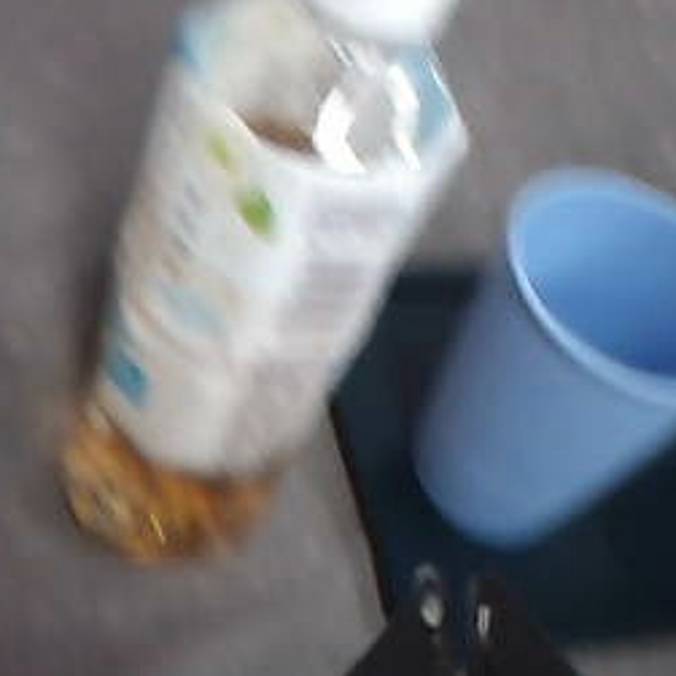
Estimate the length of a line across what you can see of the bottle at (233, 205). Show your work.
Physical size ≈ 6.3 cm
Endpoints: (137, 178), (401, 253)
Apparent size = √((401 − 137)² + (253 − 178)²) = 274 px
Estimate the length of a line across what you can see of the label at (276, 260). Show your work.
Physical size ≈ 6.4 cm
Endpoints: (124, 217), (381, 291)
Apparent size = √((381 − 124)² + (291 − 217)²) = 267 px
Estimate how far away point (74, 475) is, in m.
0.354
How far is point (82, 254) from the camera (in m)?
0.426
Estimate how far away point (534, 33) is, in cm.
62.6
